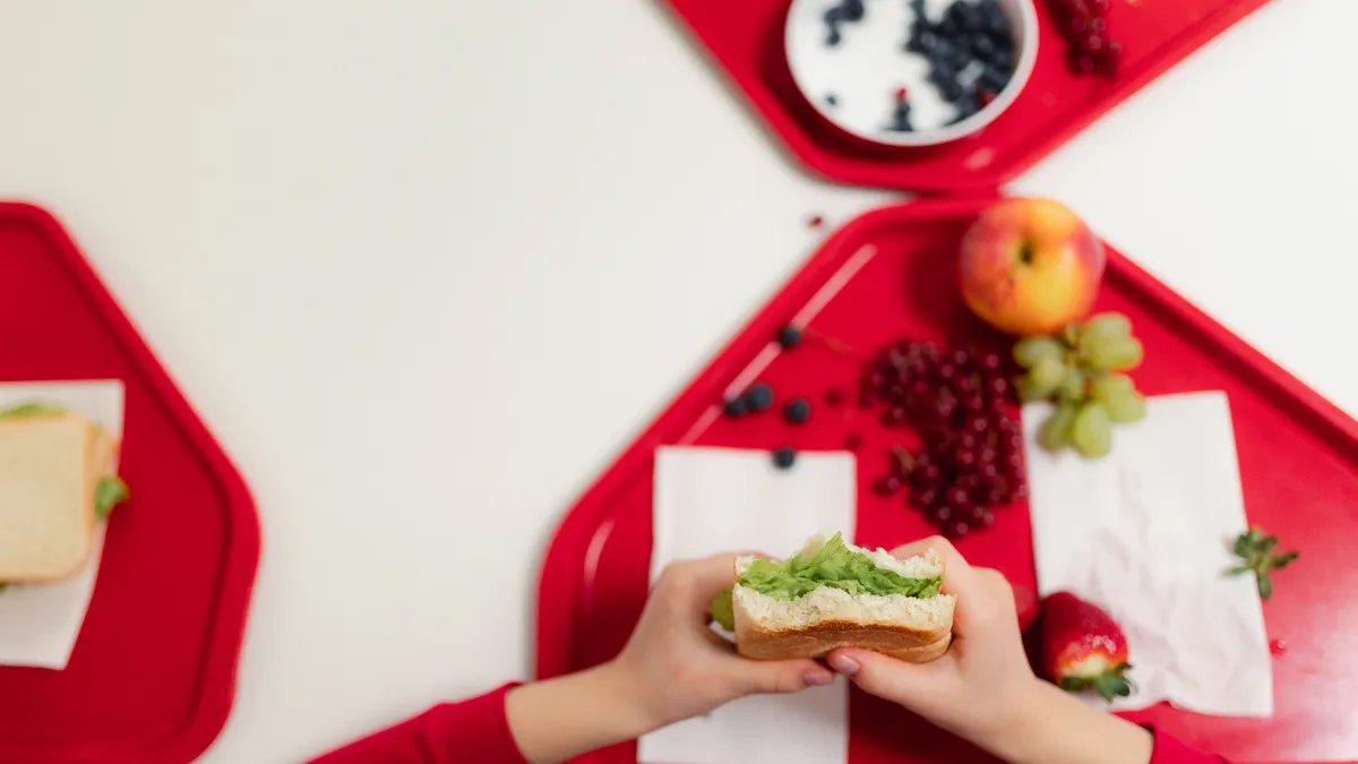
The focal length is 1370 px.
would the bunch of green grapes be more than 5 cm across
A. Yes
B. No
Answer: A. Yes
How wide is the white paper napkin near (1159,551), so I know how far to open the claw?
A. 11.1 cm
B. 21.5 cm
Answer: A. 11.1 cm
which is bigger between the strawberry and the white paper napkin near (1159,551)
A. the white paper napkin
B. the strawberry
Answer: A. the white paper napkin
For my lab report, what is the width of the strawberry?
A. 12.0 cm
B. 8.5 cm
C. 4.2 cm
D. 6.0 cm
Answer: C. 4.2 cm
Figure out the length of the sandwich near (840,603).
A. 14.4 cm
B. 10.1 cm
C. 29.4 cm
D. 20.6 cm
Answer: B. 10.1 cm
